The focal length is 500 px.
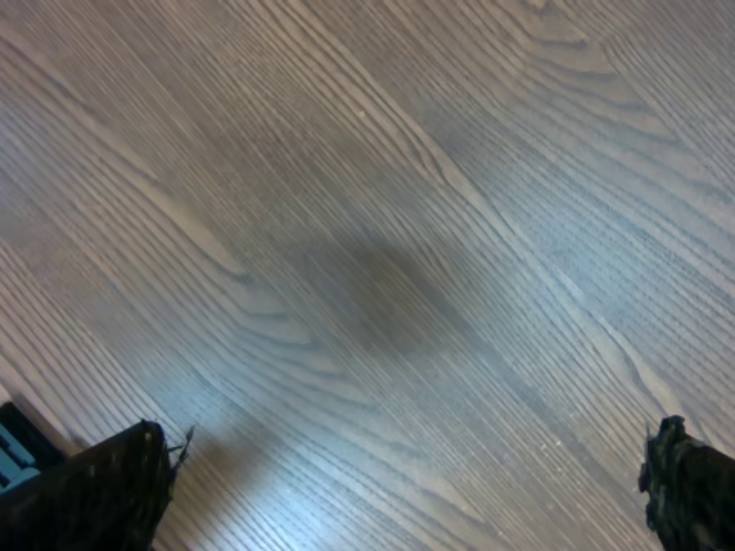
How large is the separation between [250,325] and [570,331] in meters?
0.232

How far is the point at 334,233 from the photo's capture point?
362 mm

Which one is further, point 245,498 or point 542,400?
point 245,498

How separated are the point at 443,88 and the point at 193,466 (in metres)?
0.335

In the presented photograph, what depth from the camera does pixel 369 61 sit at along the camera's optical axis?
0.352m

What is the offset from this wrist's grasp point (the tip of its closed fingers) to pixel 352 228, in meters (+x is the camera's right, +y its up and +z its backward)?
(-0.018, 0.067, -0.266)

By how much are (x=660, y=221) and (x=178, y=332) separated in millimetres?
358

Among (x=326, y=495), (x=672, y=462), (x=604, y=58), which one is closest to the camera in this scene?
(x=672, y=462)

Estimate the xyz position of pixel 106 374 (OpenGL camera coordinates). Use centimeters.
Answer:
(-19.6, -7.5, -39.4)

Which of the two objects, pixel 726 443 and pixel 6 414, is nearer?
pixel 726 443

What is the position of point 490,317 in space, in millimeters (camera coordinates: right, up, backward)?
(89, -30, -350)

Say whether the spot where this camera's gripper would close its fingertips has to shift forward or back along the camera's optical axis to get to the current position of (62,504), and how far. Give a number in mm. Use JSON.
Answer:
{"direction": "back", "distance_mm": 22}

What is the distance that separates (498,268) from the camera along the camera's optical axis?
0.347 metres

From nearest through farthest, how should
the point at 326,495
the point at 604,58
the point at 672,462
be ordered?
1. the point at 672,462
2. the point at 604,58
3. the point at 326,495

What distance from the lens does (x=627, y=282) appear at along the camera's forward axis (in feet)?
1.098

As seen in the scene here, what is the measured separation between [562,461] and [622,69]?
28.1cm

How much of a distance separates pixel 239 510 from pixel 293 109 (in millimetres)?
301

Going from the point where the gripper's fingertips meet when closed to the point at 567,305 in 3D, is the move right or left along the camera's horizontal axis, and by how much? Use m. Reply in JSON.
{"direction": "right", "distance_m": 0.134}

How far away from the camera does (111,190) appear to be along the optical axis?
1.262 feet

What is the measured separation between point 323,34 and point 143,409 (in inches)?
12.08

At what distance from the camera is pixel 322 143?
36.0 centimetres

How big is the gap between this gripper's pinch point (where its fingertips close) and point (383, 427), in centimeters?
28.2

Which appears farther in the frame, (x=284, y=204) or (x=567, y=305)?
(x=284, y=204)

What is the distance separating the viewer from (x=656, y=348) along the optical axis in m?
0.334

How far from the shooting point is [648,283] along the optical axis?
333 millimetres

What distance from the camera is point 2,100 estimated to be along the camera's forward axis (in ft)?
1.287

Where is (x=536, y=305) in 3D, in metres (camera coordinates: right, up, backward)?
(0.121, -0.021, -0.345)
